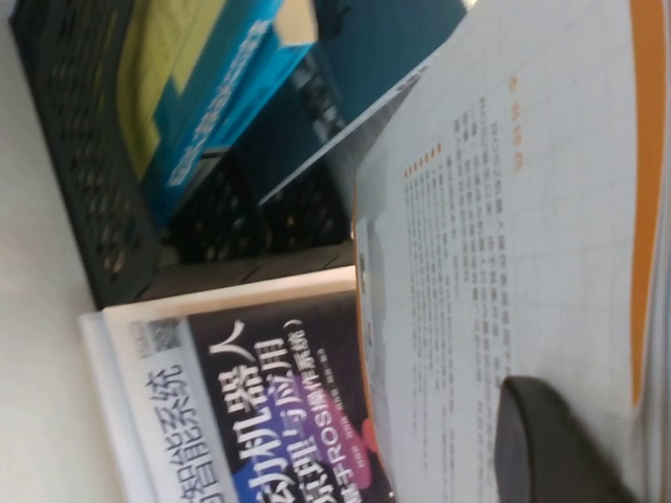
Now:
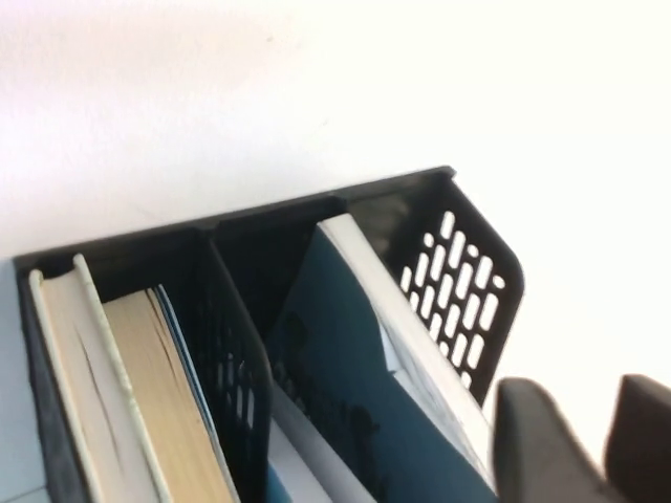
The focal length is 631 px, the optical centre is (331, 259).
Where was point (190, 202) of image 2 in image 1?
out of view
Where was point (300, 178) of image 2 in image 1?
out of view
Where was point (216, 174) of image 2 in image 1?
out of view
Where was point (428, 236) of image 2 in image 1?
out of view
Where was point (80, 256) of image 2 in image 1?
out of view
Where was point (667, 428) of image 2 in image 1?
on the gripper
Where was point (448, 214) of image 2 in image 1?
out of view
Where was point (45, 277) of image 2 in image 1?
out of view
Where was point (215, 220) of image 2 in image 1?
out of view
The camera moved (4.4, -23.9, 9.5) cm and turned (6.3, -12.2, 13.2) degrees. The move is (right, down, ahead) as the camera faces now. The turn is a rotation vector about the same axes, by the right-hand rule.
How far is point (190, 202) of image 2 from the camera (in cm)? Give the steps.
Same point in image 1: out of view, so can't triangulate
Depth by eye ≈ 28.6 cm
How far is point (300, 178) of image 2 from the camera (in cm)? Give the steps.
Same point in image 1: out of view, so can't triangulate
Depth by eye ≈ 31.2 cm
